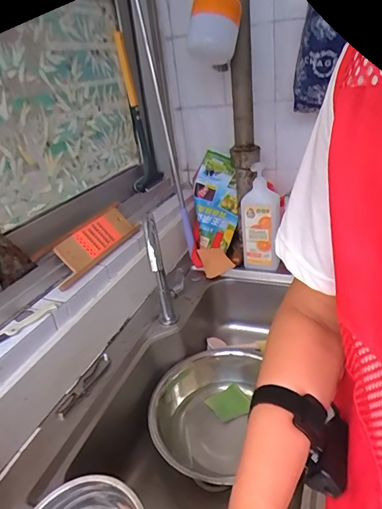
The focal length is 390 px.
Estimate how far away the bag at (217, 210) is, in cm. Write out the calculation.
Opposite edges: (209, 149), (205, 271)
Physical size ≈ 38.3 cm
Apparent size = √((209 - 205)² + (271 - 149)²) = 122 px
Distance from the camera = focal length · physical size / apparent size = 390 · 38.3 / 122 = 122.4 cm
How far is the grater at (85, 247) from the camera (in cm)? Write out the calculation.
Opposite edges: (59, 288), (138, 223)
Physical size ≈ 24.4 cm
Apparent size = √((138 - 59)² + (288 - 223)²) = 102 px
Distance from the camera = focal length · physical size / apparent size = 390 · 24.4 / 102 = 93.3 cm
